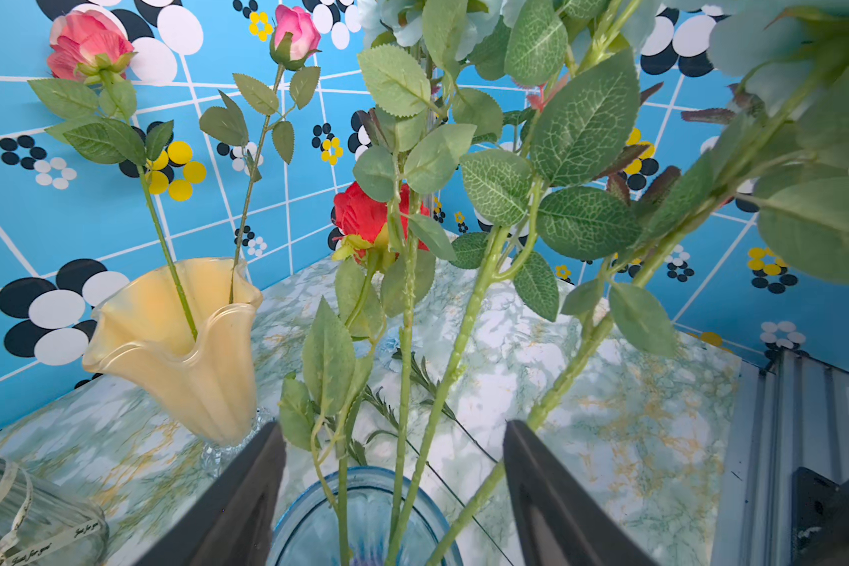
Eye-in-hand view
Lining the jaws up with the ribbon located at <50, 544> requires a translation of 288 millimetres to the left and 252 millimetres down.
The approach depth from the fingertips to the ribbon located at <50, 544> is about 87 millimetres.
